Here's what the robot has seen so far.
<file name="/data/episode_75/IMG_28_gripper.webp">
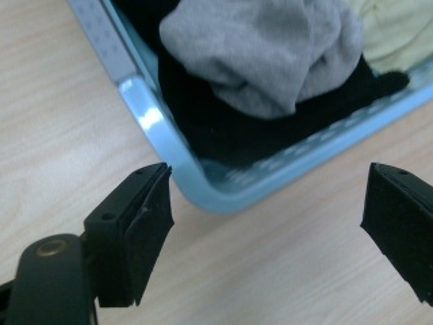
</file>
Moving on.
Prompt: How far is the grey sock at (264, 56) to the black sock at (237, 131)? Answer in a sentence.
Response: The distance from the grey sock at (264, 56) to the black sock at (237, 131) is 4.5 cm.

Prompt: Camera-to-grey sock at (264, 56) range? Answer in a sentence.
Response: In camera coordinates, the grey sock at (264, 56) has a depth of 15.1 cm.

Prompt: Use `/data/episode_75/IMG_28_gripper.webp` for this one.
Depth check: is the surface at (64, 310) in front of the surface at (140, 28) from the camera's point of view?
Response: Yes.

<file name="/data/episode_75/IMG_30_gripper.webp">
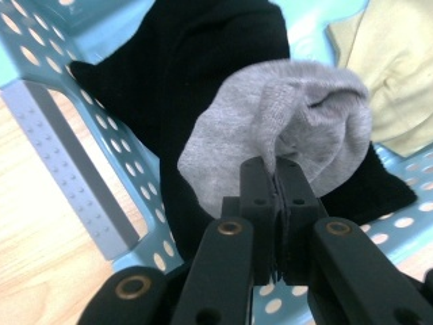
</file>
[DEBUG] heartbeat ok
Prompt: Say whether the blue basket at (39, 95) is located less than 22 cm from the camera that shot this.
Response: Yes.

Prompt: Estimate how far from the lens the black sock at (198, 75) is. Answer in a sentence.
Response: The estimated depth of the black sock at (198, 75) from the camera is 18.2 cm.

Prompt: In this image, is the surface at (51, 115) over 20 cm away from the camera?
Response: No.

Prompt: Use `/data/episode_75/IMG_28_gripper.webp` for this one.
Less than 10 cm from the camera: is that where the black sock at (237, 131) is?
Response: No.

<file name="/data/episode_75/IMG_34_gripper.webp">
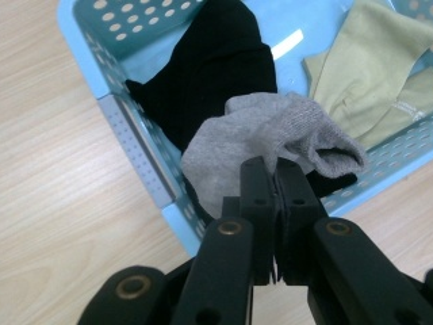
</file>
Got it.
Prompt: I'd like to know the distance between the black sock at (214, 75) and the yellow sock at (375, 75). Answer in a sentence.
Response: The distance from the black sock at (214, 75) to the yellow sock at (375, 75) is 15.5 cm.

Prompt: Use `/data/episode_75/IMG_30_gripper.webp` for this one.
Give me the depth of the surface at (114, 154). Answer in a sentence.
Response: The image puts the surface at (114, 154) at a depth of 15.2 cm.

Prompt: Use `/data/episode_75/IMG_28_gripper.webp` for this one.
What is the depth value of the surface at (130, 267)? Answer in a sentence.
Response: The distance from the camera to the surface at (130, 267) is 7.0 cm.

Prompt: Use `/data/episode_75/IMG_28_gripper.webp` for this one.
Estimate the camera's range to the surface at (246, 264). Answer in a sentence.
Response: From the lens, the surface at (246, 264) is about 20.5 cm away.

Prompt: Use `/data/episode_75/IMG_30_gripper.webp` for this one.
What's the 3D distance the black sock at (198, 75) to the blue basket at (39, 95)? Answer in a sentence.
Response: The vector from the black sock at (198, 75) to the blue basket at (39, 95) has a length of 8.8 cm.

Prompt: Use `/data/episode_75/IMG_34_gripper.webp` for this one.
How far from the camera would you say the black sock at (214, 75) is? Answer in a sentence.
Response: From the lens, the black sock at (214, 75) is about 25.3 cm away.

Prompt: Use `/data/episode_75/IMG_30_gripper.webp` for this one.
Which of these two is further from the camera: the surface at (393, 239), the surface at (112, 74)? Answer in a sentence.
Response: As for the surface at (393, 239) and the surface at (112, 74), the farther away is the surface at (112, 74).

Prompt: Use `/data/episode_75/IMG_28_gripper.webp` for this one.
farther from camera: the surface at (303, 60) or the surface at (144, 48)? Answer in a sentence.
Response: Of the surface at (303, 60) and the surface at (144, 48), the one sitting further away is the surface at (144, 48).

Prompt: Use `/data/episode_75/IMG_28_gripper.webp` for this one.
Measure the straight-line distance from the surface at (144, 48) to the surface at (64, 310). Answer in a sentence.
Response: The surface at (144, 48) and the surface at (64, 310) sit about 17.3 cm from each other.

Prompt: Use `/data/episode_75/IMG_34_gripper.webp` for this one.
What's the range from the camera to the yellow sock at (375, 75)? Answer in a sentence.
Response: The yellow sock at (375, 75) is at a depth of 27.0 cm.

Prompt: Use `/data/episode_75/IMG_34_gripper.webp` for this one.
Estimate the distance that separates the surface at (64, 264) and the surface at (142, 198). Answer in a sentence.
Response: The surface at (64, 264) and the surface at (142, 198) sit about 8.9 cm from each other.

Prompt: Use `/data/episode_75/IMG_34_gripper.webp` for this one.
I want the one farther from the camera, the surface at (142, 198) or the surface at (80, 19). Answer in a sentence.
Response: Between the surface at (142, 198) and the surface at (80, 19), the object deeper in the scene is the surface at (142, 198).

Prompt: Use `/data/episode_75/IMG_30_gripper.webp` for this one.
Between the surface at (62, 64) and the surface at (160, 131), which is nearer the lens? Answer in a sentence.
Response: Between the surface at (160, 131) and the surface at (62, 64), the one that comes first in depth is the surface at (62, 64).

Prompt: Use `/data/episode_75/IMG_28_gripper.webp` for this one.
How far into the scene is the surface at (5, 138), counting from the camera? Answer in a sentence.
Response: The image puts the surface at (5, 138) at a depth of 18.8 cm.

